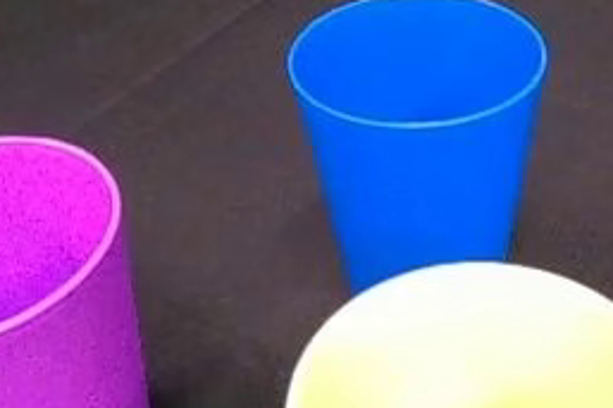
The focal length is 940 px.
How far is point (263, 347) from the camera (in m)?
0.272
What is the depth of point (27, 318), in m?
0.170
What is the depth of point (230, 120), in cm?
35.9
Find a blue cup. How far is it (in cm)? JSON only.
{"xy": [418, 87], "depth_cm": 27.6}
